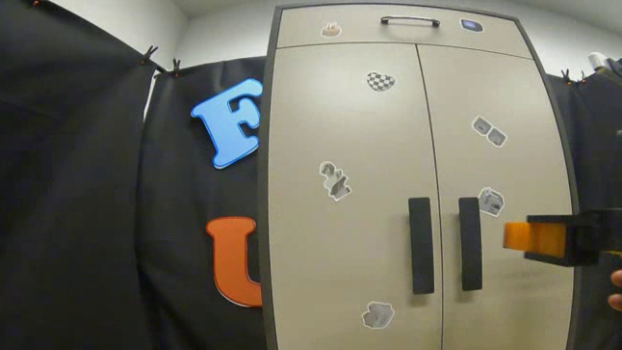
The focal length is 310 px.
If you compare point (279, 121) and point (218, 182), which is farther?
point (218, 182)

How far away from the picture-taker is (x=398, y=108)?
0.456 m

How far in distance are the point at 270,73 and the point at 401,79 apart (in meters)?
0.212

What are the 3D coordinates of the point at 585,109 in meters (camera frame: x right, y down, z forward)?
(1.066, -0.396, 0.860)

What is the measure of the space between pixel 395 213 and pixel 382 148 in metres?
0.108

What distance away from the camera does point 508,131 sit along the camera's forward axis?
0.406 m

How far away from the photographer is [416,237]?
373 millimetres

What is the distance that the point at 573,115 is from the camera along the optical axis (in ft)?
2.858

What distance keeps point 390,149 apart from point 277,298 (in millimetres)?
289

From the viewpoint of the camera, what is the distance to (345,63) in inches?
19.25

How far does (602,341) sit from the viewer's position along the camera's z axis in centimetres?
56.5

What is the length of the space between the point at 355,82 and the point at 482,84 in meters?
0.210

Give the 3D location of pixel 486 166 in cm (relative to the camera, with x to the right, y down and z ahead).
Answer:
(25.4, -2.6, 40.1)

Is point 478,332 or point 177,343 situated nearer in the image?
point 478,332

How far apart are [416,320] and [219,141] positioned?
0.812 meters

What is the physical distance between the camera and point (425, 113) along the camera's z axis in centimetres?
44.8

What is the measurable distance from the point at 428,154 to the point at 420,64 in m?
0.194

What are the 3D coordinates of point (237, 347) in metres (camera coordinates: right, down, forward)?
(-0.242, 0.558, 0.760)

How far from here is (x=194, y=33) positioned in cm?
117.7

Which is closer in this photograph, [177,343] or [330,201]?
[330,201]

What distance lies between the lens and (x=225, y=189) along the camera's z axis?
0.896 metres
